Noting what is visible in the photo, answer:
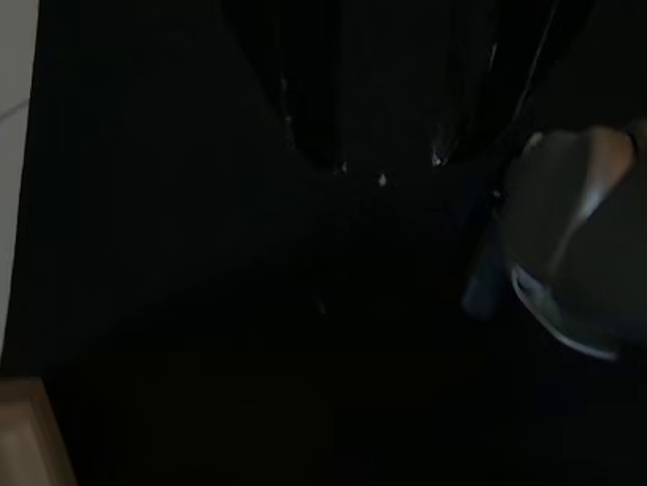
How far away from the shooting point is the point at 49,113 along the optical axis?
0.714m

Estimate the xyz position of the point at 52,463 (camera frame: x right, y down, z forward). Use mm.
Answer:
(-269, 219, 623)

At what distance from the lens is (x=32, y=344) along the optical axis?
68.2 centimetres

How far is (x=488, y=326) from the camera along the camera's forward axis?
601mm

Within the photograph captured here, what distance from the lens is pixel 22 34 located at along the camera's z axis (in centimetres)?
73.9

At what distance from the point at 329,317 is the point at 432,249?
12.2 cm

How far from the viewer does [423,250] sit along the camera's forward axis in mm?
610

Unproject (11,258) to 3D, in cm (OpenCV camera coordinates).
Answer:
(-35.2, 1.8, 70.8)

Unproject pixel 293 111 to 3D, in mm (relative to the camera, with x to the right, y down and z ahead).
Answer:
(-4, -17, 83)

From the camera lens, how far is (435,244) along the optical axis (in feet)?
1.992

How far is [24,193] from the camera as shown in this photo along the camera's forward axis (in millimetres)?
711

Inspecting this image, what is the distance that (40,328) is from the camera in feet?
2.244

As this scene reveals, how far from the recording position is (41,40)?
728 mm

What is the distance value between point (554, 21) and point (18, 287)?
2.387 ft
